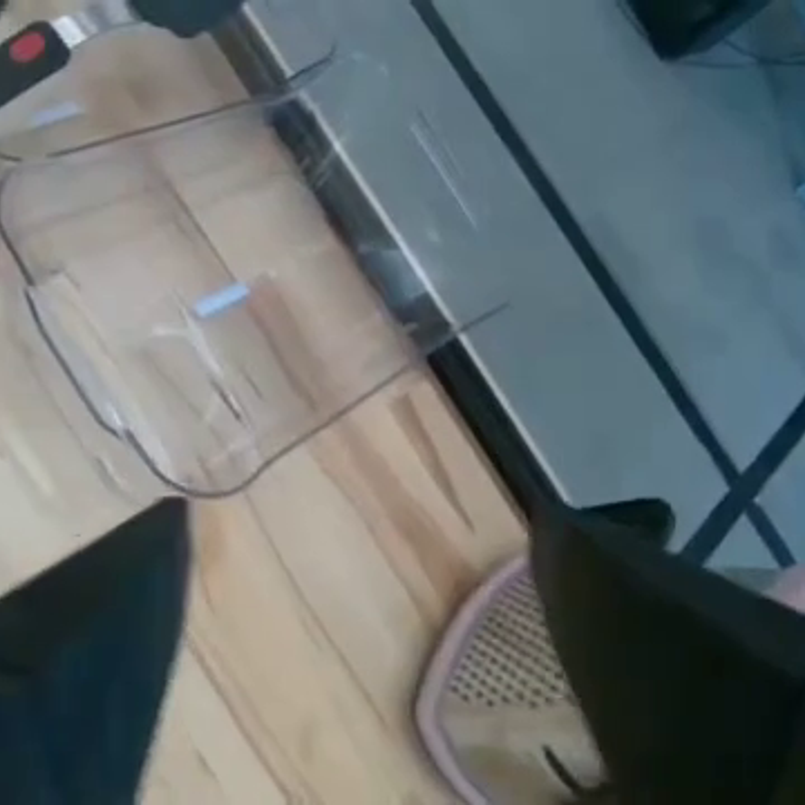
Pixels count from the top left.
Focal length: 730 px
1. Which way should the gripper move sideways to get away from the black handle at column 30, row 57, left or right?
right
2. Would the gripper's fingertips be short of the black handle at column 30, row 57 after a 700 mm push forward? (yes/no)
No.
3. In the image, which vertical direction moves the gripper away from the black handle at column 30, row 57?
down
